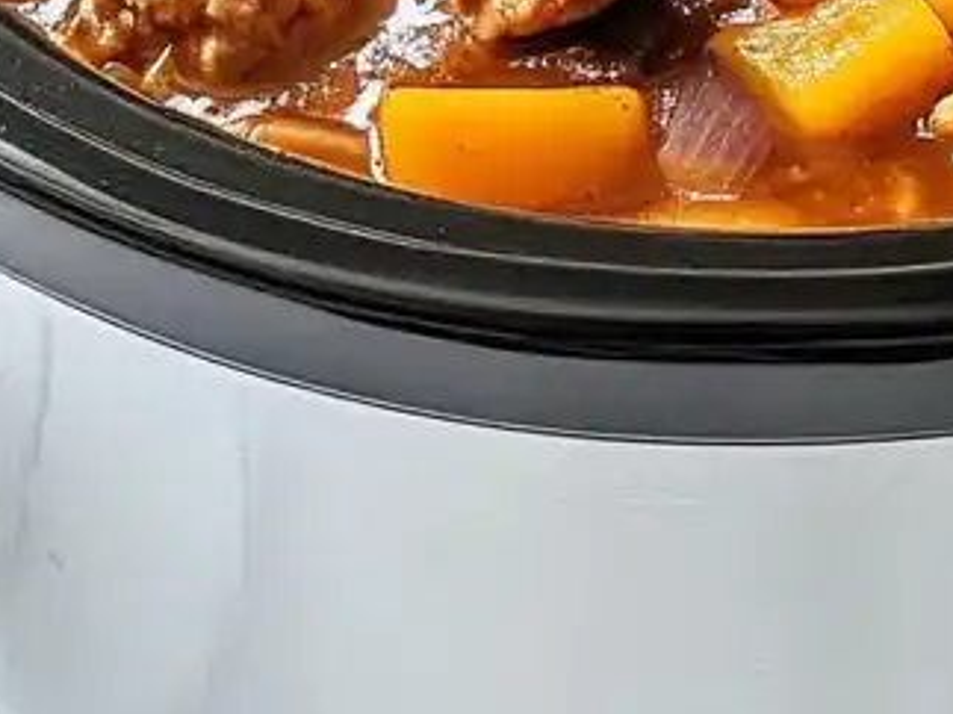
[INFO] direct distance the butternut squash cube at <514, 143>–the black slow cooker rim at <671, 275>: 75 mm
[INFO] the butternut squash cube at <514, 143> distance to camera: 643 mm
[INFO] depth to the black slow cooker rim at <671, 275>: 570 mm
